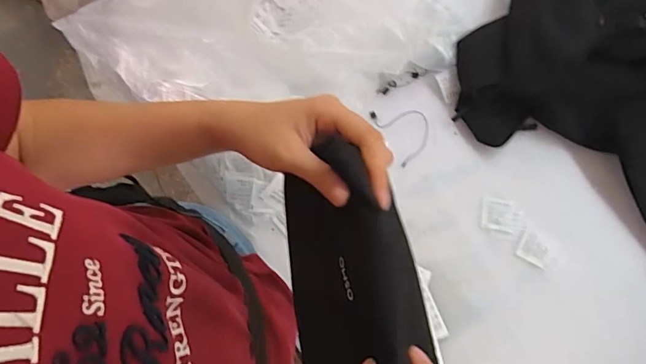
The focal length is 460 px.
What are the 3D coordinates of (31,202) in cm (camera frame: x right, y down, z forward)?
(-13.6, 1.0, 21.2)

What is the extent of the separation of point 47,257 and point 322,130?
175mm

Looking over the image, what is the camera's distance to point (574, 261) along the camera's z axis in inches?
22.10

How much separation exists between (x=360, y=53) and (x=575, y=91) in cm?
27.0

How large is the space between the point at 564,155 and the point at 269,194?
38.5 cm

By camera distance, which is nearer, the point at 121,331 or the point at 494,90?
the point at 121,331

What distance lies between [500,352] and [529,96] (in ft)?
1.030

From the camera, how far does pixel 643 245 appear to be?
1.860ft

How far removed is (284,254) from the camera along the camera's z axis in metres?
0.567

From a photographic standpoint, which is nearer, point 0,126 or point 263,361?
point 0,126

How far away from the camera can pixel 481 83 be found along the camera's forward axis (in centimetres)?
58.0

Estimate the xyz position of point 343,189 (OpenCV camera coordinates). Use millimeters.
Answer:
(13, 5, 277)

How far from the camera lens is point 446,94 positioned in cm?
61.9

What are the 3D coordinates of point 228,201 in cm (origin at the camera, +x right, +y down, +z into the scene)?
(-11.8, 2.5, 57.0)

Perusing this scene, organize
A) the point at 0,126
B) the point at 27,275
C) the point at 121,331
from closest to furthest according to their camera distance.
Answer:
the point at 27,275, the point at 121,331, the point at 0,126

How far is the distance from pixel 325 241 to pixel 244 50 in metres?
0.280

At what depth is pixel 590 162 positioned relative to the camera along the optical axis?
590mm

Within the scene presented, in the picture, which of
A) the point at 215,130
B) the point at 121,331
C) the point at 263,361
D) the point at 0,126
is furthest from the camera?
the point at 263,361

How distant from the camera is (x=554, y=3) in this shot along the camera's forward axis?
0.570m

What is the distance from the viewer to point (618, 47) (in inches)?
23.12

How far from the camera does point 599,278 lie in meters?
0.557

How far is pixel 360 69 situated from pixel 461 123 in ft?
0.517
